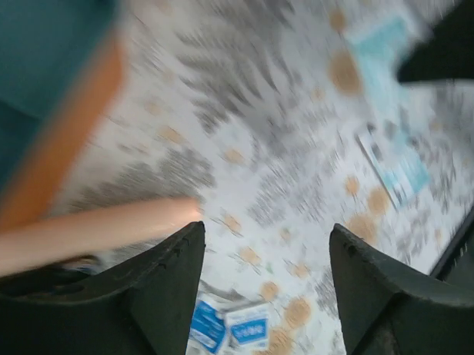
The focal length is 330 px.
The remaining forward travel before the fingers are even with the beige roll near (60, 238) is 4.0 centimetres.
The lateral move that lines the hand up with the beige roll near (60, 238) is 14.6 centimetres left.
